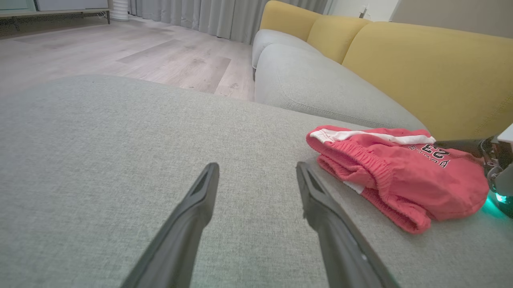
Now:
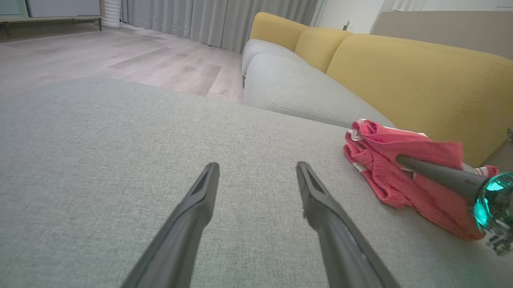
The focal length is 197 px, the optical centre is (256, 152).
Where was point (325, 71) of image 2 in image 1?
[341, 62]
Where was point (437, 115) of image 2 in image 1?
[471, 112]
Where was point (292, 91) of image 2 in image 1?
[310, 85]
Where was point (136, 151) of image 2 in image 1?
[130, 171]
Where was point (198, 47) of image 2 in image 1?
[207, 39]
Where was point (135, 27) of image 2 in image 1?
[144, 20]
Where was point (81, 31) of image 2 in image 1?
[89, 25]
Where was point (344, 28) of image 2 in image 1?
[361, 15]
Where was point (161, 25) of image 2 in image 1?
[170, 16]
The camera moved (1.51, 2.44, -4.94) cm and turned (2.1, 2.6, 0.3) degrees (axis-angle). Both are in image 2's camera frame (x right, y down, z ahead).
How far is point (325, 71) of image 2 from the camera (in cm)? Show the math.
Same point in image 1: (341, 62)
Lens distortion: small
Without the rotation = (341, 62) rotated by (-2.1, -2.6, -0.3) degrees = (329, 72)
Shift in x = 329 - 325 = 4 px, too small to triangulate
Depth by eye ~ 161.7 cm
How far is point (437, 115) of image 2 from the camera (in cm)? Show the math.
Same point in image 1: (471, 112)
Lens distortion: too large to triangulate
Depth by eye ~ 65.8 cm
